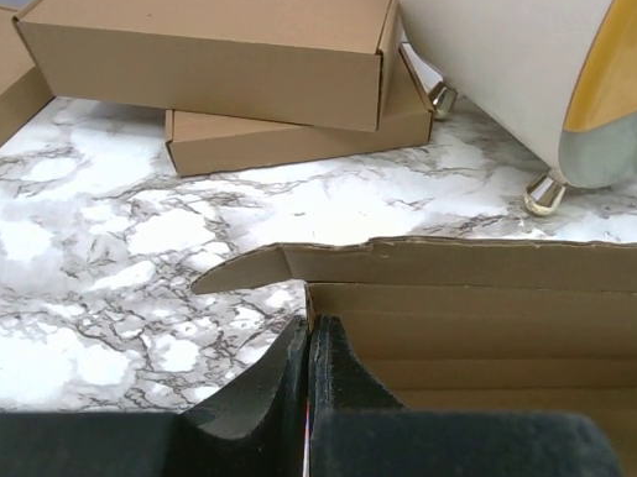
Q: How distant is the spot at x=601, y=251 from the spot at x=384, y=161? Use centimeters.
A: I'd say 26.1 centimeters.
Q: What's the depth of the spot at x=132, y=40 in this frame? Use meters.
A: I'd say 0.343 meters.
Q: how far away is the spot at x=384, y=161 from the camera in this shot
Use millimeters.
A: Approximately 385 millimeters.
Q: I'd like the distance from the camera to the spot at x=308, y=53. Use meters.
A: Roughly 0.318 meters.
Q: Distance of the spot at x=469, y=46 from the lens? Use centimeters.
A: Estimated at 30.3 centimeters.
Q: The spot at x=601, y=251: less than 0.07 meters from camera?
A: no
